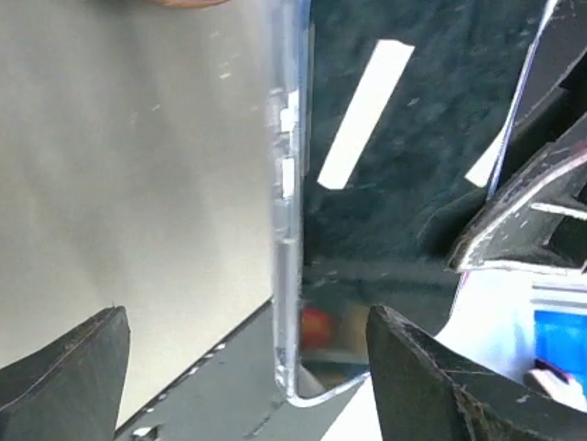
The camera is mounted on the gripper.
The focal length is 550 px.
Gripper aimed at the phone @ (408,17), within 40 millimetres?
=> No
